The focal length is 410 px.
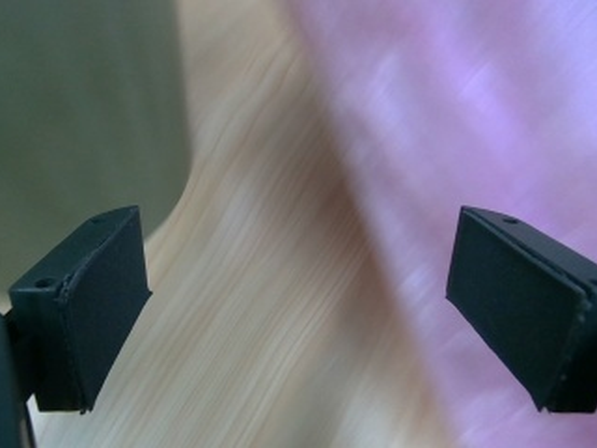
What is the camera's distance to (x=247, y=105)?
0.276m

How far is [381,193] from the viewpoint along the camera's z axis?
24.0cm

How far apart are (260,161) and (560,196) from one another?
0.174 metres

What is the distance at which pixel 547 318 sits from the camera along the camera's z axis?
76 mm

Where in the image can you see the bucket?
(8,122)

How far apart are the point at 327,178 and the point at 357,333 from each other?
95mm

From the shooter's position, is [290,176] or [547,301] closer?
[547,301]

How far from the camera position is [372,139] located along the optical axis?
0.874 feet

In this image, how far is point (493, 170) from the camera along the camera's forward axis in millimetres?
253

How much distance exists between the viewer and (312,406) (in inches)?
6.76

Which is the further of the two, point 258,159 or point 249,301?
point 258,159

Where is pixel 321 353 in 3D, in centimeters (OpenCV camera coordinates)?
(1.0, 5.9, 18.4)

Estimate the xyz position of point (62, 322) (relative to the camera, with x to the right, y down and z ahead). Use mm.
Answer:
(-39, 16, 63)

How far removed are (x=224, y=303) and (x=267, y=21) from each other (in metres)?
0.254

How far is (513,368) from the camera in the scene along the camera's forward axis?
0.278 ft

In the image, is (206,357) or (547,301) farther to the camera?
(206,357)

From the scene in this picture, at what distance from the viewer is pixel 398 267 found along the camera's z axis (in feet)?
0.695

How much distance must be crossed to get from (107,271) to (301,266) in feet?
0.448
